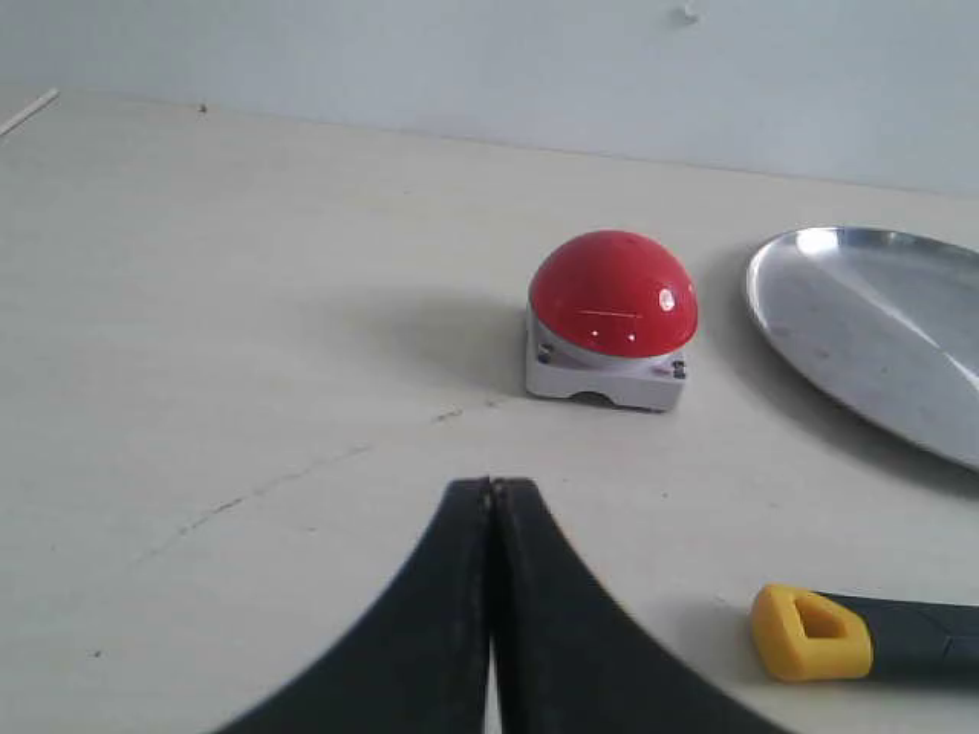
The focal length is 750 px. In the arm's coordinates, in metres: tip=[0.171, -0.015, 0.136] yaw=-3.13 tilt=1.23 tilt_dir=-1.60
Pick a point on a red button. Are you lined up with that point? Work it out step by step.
Red button: at (612, 295)
Going straight down, the gripper lands: below the picture
Offset right in the picture: about 0.076 m
Offset up in the picture: about 0.232 m
Picture right, in the arm's axes = (cos(yaw), sin(yaw)) = (cos(-3.13), sin(-3.13)) = (-1.000, -0.012)
Picture up, in the arm's axes = (-sin(yaw), cos(yaw)) = (0.012, -1.000)
Move = offset right * picture right + offset up * picture up = 0.076 * (-1.000, -0.012) + 0.232 * (0.012, -1.000) = (-0.073, -0.233) m
Goal = tip + move = (0.171, -0.015) + (-0.073, -0.233) = (0.098, -0.248) m
Distance to move = sqrt((-0.073)^2 + (-0.233)^2) = 0.244 m
Lined up (within 0.02 m)? 0.244 >= 0.02, so no
